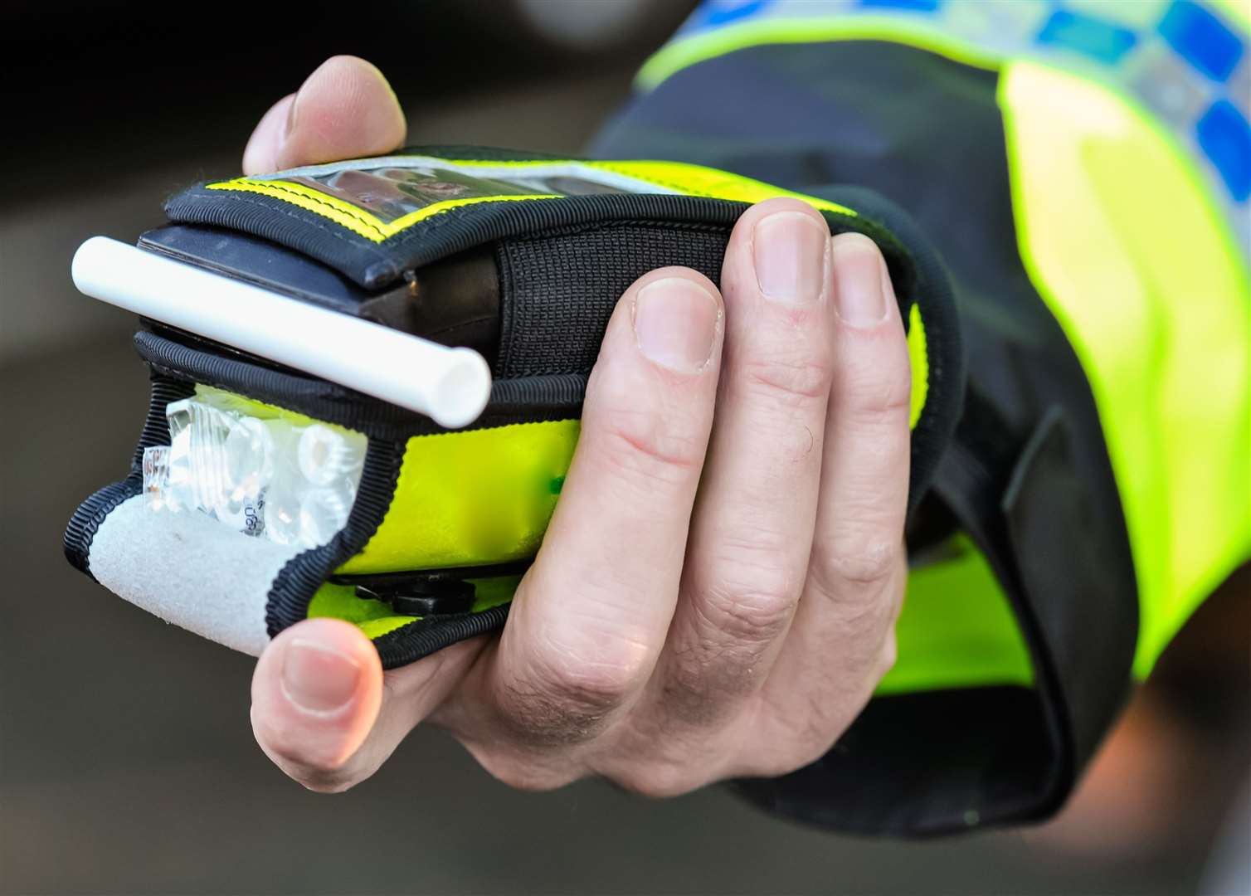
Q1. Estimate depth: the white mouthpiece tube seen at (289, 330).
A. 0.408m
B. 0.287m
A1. B

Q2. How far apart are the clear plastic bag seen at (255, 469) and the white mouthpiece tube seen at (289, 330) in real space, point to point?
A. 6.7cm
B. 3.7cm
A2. B

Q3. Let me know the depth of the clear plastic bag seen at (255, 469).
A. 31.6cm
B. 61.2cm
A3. A

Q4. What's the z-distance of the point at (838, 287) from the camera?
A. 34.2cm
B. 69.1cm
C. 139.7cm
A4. A

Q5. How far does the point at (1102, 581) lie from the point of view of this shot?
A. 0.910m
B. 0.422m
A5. B

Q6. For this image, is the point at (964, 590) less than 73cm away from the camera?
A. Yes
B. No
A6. A

